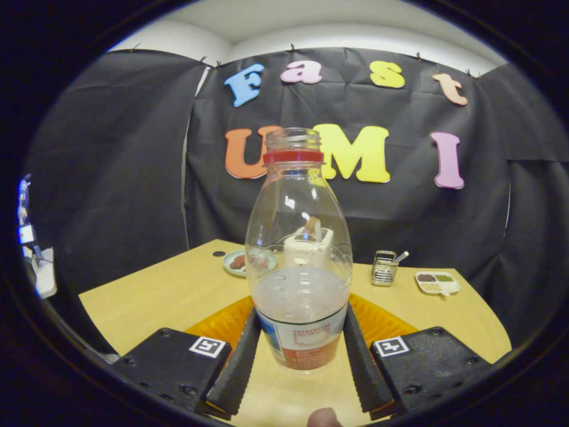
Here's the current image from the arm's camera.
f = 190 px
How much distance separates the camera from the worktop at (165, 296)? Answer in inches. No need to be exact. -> Roughly 18 in.
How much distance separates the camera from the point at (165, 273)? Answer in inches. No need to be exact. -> Roughly 23 in.
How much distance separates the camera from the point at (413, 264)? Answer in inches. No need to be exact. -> Roughly 28 in.
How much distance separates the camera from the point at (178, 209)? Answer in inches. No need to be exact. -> Roughly 43 in.
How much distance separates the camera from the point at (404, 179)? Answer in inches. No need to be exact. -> Roughly 27 in.
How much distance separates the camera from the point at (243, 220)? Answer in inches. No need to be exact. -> Roughly 39 in.
